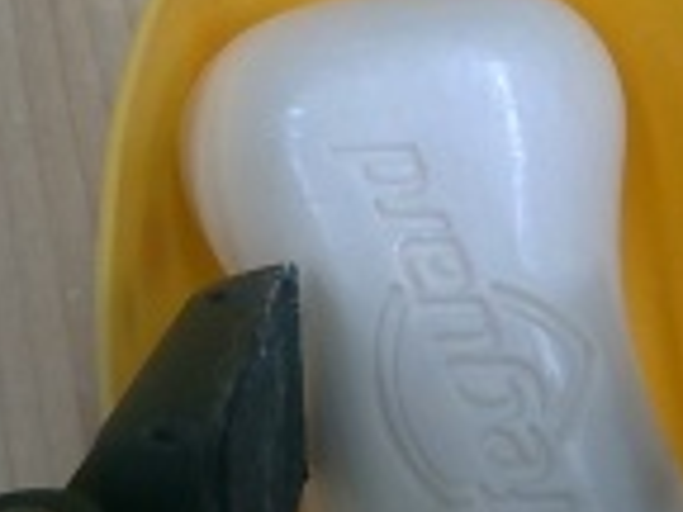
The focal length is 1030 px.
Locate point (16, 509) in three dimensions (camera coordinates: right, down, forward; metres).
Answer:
(-0.021, 0.017, 0.069)

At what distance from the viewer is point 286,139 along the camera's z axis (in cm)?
8.8

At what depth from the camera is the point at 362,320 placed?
0.086 metres

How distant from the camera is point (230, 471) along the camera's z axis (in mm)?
71

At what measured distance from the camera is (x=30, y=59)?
0.166m

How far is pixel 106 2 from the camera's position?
16.8 centimetres

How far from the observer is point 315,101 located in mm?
87

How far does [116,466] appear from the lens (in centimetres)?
6.9

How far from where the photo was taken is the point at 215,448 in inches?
2.73

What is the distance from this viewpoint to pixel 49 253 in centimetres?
16.1

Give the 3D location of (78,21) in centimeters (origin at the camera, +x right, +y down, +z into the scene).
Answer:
(-4.0, -3.6, 16.7)
